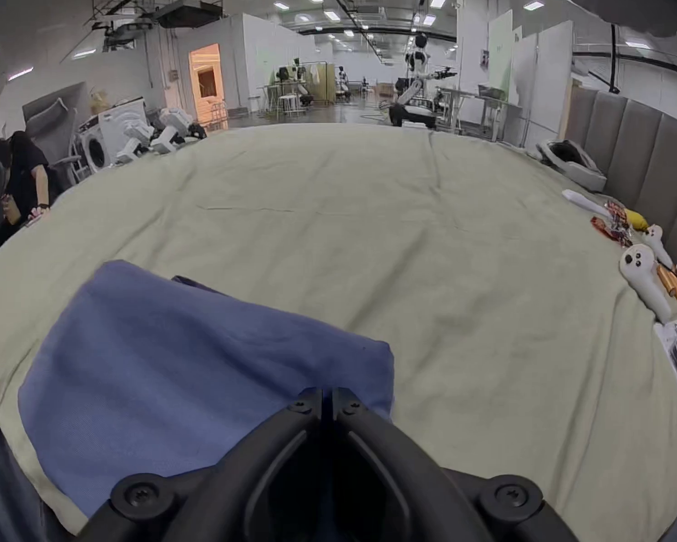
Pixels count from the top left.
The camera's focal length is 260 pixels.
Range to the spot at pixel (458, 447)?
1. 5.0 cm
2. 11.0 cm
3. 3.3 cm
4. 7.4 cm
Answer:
2.
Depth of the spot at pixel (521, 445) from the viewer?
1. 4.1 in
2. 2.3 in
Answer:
1.
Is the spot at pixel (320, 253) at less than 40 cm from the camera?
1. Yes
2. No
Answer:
1.
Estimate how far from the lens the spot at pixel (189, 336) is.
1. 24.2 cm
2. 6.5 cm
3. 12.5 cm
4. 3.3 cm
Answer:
3.
